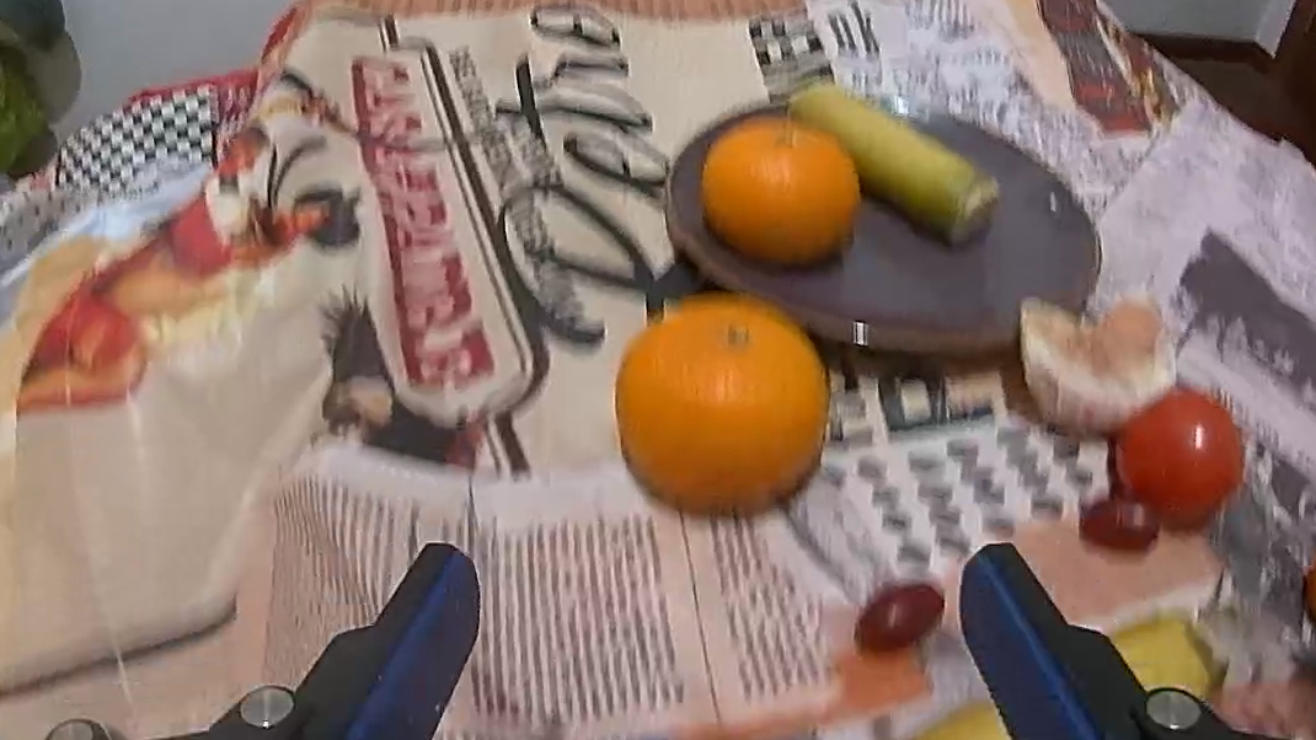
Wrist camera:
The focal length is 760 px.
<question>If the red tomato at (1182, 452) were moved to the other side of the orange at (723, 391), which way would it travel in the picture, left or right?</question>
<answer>left</answer>
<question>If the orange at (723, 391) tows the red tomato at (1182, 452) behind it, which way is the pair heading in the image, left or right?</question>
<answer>left</answer>
